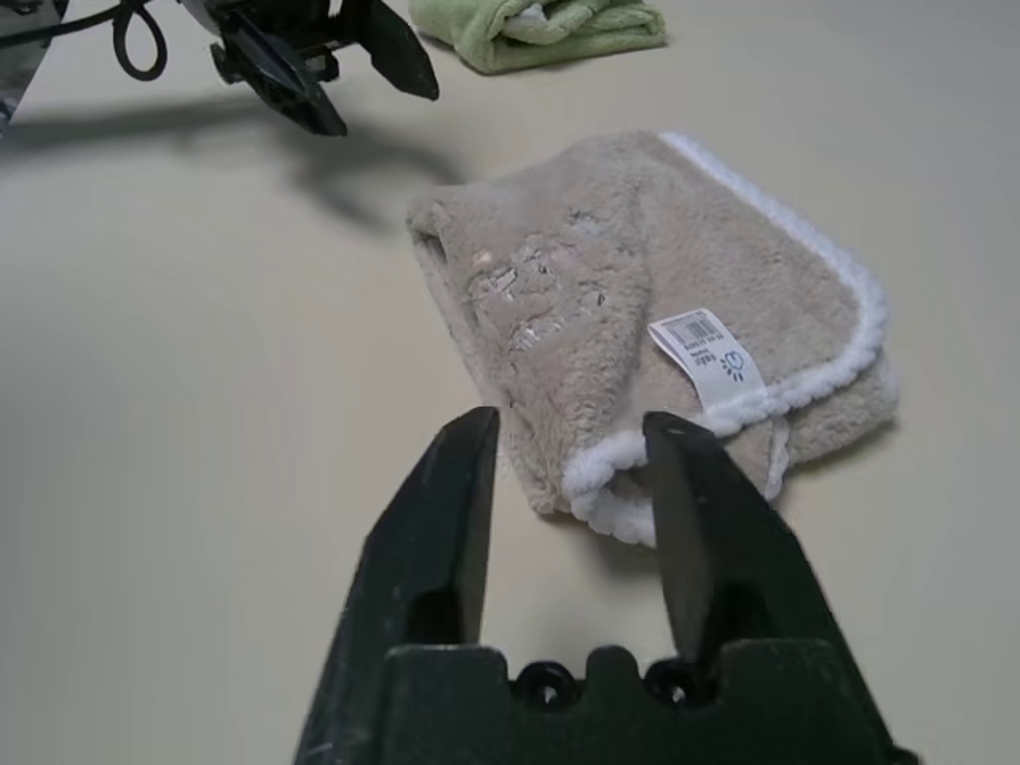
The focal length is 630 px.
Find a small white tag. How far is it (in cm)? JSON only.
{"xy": [724, 373], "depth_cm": 19.2}
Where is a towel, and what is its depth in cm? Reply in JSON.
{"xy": [553, 262], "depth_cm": 21.9}
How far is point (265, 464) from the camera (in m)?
0.197
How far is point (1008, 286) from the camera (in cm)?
28.1
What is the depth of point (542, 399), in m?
0.183
